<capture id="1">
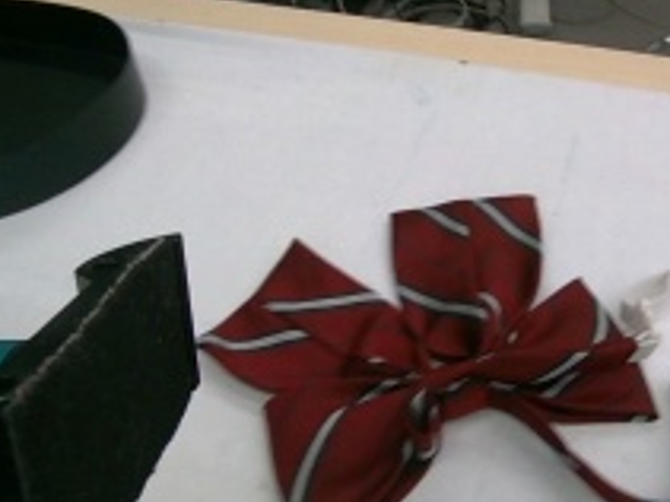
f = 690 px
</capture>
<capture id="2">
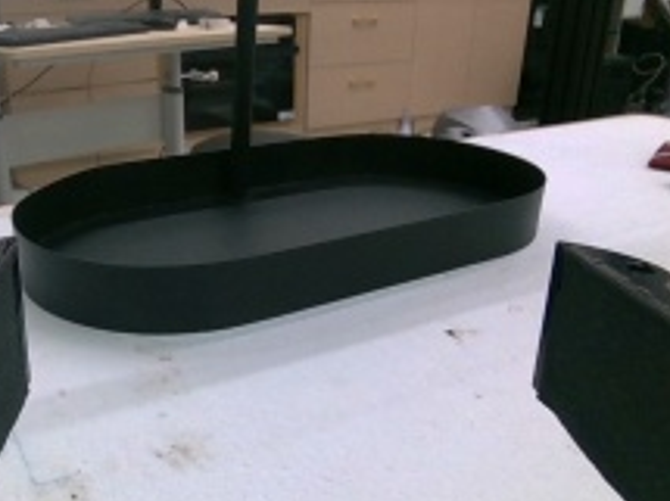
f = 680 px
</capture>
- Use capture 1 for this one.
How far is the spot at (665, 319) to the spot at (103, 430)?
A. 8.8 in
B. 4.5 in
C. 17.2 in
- A.
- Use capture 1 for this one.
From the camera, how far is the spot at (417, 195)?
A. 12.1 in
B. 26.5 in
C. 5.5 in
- A.
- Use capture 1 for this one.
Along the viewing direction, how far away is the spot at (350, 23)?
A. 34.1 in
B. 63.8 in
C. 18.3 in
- C.
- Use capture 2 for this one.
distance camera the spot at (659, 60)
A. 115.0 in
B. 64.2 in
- A.
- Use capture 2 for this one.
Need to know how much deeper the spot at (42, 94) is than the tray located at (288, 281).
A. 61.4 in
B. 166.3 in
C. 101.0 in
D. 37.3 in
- A.
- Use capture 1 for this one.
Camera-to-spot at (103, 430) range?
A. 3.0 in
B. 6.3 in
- A.
